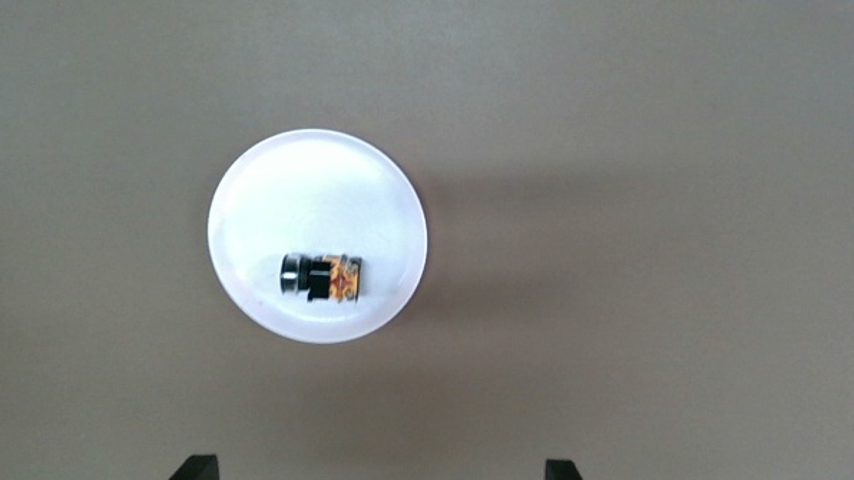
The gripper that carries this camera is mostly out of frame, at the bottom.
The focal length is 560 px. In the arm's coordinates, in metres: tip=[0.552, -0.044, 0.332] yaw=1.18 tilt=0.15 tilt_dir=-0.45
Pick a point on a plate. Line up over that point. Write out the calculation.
Plate: at (313, 191)
Going straight down, the gripper lands at: (410, 240)
Offset right in the image ≈ -0.082 m
Offset up in the image ≈ 0.043 m
Image right, in the arm's axes = (cos(yaw), sin(yaw)) = (cos(1.18), sin(1.18)) = (0.381, 0.925)
Image up, in the arm's axes = (-sin(yaw), cos(yaw)) = (-0.925, 0.381)
Move = offset right × image right + offset up × image up = -0.082 × (0.381, 0.925) + 0.043 × (-0.925, 0.381) = (-0.071, -0.059) m
Target = tip + move = (0.552, -0.044) + (-0.071, -0.059) = (0.481, -0.103) m
Length of the move = √((-0.071)² + (-0.059)²) = 0.092 m
Already lined up (within 0.02 m)? 0.092 ≥ 0.02, so no
